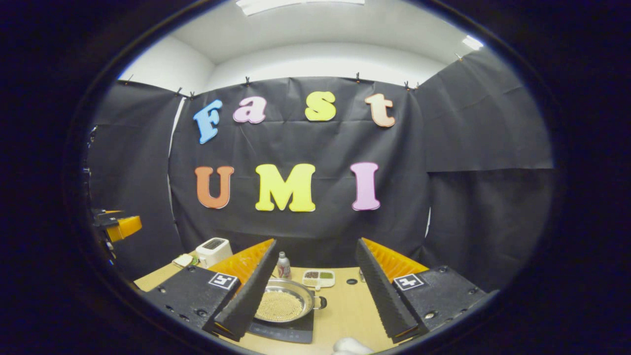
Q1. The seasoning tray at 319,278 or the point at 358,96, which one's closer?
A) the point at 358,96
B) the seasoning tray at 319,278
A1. B)

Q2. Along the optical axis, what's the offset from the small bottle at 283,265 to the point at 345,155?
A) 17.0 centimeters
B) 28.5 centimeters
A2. B)

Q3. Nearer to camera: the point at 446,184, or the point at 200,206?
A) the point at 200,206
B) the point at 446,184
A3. B)

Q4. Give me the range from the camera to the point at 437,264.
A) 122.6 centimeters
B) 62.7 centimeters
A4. B)

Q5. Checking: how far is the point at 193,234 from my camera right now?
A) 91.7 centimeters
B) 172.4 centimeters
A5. A)

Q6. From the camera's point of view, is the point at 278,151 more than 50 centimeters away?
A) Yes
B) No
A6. A)

